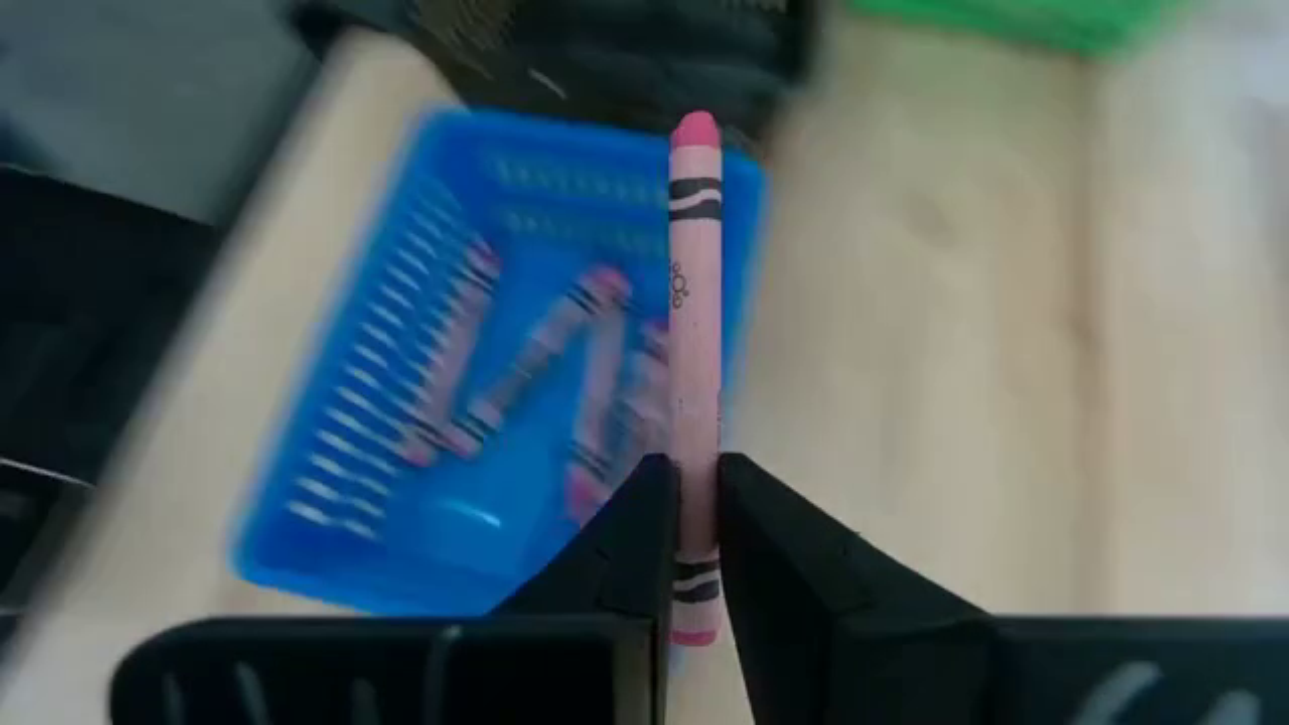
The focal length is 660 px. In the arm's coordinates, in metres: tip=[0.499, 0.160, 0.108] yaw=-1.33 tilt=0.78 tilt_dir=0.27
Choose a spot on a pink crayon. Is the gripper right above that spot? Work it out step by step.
Pink crayon: at (693, 303)
Going straight down, the gripper lands at: (705, 477)
Gap right in the picture ~ -0.003 m
Gap up in the picture ~ 0.022 m
Picture right, in the arm's axes = (cos(yaw), sin(yaw)) = (cos(-1.33), sin(-1.33)) = (0.238, -0.971)
Picture up, in the arm's axes = (-sin(yaw), cos(yaw)) = (0.971, 0.238)
Move = gap right * picture right + gap up * picture up = -0.003 * (0.238, -0.971) + 0.022 * (0.971, 0.238) = (0.021, 0.008) m
Target = tip + move = (0.499, 0.160) + (0.021, 0.008) = (0.520, 0.168) m
Length of the move = sqrt(0.021**2 + 0.008**2) = 0.022 m
Lined up (within 0.02 m)? 0.022 >= 0.02, so no
